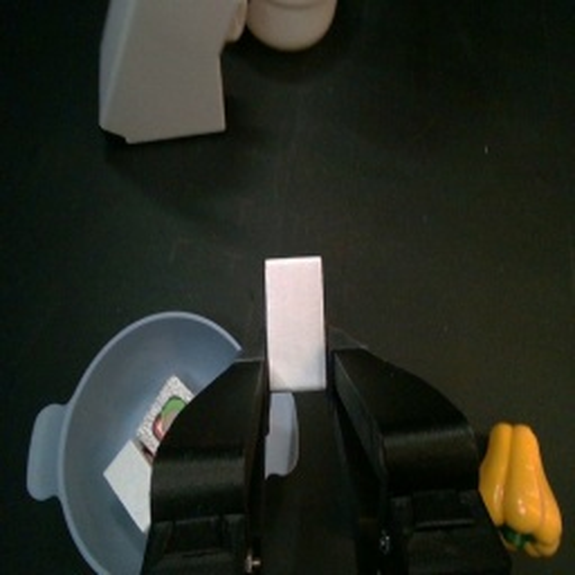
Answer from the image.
Q1. So how far away from us is the pale blue bowl seen at x=99, y=405 in this picture?
[A] 909 millimeters
[B] 451 millimeters
[C] 1832 millimeters
[D] 224 millimeters
A1. [D] 224 millimeters

Q2. Distance of the block seen at x=167, y=68 from camera < 100 millimeters?
[A] No
[B] Yes
A2. [A] No

Q3. How far away does pixel x=10, y=331 sit from the point where this was shot?
[A] 603 millimeters
[B] 272 millimeters
[C] 899 millimeters
[D] 405 millimeters
A3. [B] 272 millimeters

